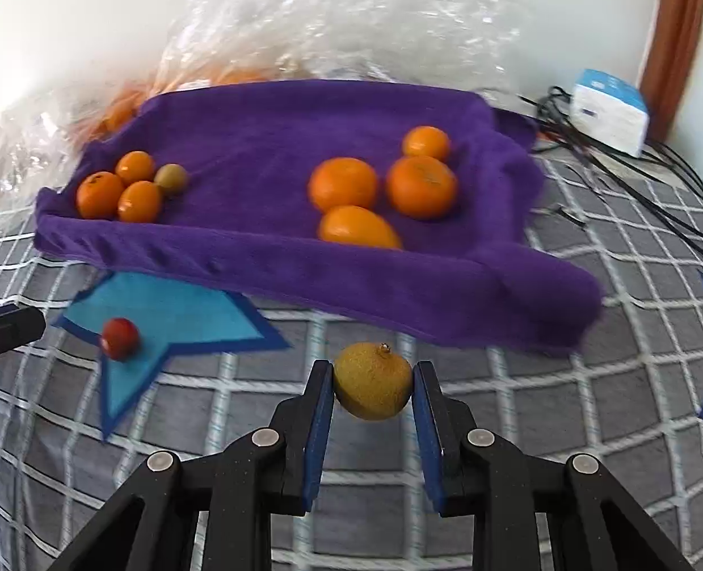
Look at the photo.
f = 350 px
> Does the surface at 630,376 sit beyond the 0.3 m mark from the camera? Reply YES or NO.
NO
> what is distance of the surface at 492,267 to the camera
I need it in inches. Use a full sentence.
The distance between the lens and the surface at 492,267 is 5.5 in.
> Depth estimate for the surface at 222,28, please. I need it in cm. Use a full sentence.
Looking through the camera, the surface at 222,28 is about 31.7 cm away.
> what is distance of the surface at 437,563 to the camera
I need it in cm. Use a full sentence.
From the viewpoint of this photo, the surface at 437,563 is 10.0 cm away.
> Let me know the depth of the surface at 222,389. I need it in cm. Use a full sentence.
The camera sees the surface at 222,389 at a depth of 15.2 cm.
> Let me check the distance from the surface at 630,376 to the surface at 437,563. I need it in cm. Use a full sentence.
The surface at 437,563 lies at a distance from the surface at 630,376 of about 12.7 cm.
